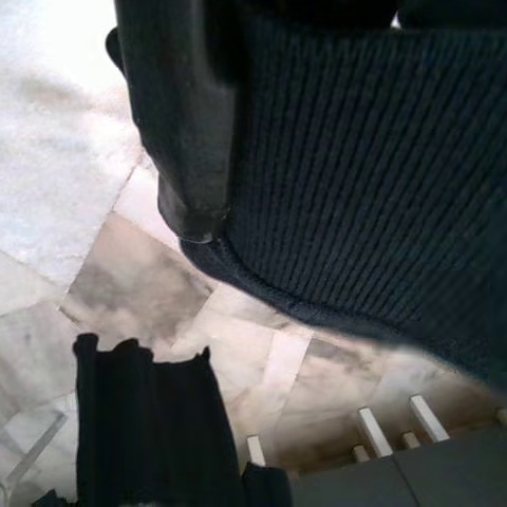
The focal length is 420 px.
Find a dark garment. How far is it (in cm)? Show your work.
Pixel: (265, 483)
Opposite edges: (243, 484), (288, 484)
Size in the image = 288 - 243 = 45 px
True size ≈ 9.0 cm
Depth = focal length * true size / size in the image = 420 * 9.0 / 45 = 84.0 cm
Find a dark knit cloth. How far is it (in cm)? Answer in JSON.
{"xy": [394, 216], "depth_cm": 6.7}
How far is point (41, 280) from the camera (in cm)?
91.0
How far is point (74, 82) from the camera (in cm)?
70.8
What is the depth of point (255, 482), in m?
0.806
